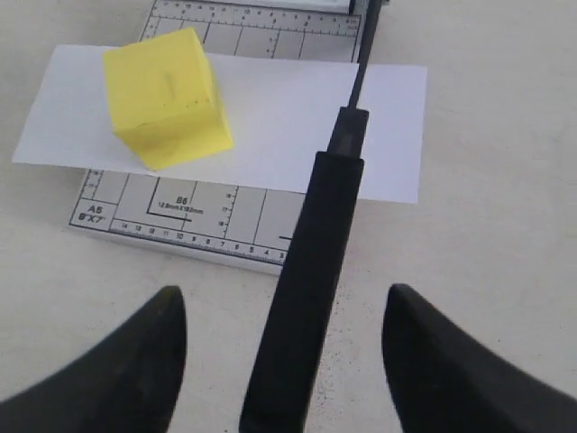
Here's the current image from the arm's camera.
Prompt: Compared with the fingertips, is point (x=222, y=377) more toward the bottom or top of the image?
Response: bottom

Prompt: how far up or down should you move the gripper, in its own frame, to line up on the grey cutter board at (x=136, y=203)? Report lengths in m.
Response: down by 0.038 meters

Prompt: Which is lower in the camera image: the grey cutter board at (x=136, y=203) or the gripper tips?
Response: the gripper tips

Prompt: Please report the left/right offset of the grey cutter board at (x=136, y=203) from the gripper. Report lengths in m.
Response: left by 0.100 meters

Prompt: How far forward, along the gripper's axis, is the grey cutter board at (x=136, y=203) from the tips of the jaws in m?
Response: approximately 0.183 meters

